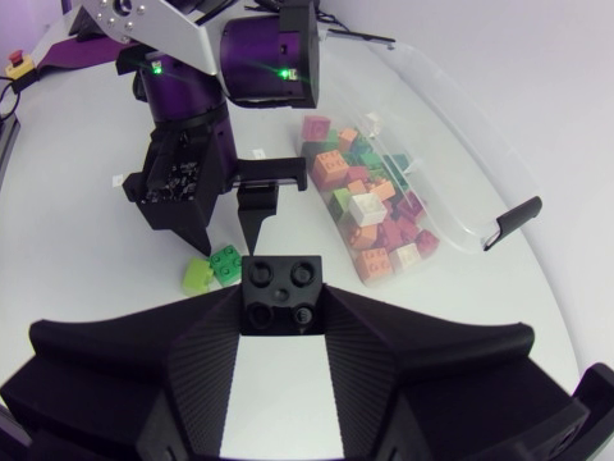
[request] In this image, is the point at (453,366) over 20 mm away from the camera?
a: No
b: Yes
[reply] b
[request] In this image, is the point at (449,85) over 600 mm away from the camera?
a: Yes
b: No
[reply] b
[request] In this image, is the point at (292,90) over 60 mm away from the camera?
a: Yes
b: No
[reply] a
